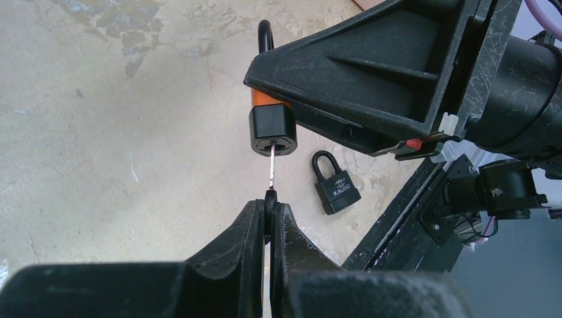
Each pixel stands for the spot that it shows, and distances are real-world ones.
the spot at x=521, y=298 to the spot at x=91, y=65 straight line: 0.81 meters
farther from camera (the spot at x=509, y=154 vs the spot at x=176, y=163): the spot at x=176, y=163
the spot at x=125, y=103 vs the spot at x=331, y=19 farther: the spot at x=331, y=19
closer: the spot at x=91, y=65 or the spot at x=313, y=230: the spot at x=91, y=65
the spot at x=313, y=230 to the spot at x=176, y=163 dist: 0.20 meters
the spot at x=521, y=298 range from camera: 0.55 meters
